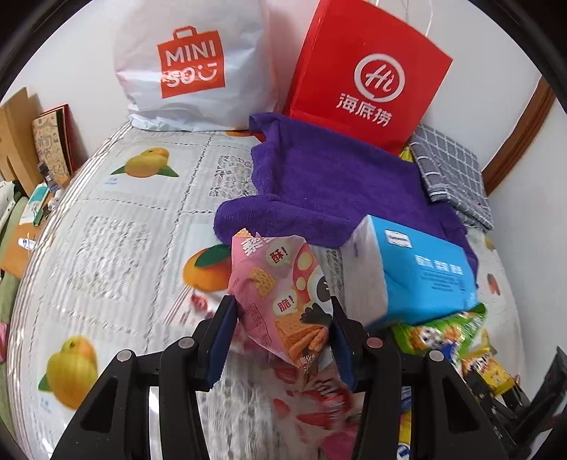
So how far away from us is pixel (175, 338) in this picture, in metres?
Its depth is about 0.134 m.
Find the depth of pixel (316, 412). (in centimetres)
12.5 cm from the camera.
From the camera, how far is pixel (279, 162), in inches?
Approximately 9.3 in.
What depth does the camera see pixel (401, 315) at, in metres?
0.134 m, roughly.
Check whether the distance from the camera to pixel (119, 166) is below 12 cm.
no
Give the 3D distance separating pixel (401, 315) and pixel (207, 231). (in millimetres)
That's roughly 175 mm.
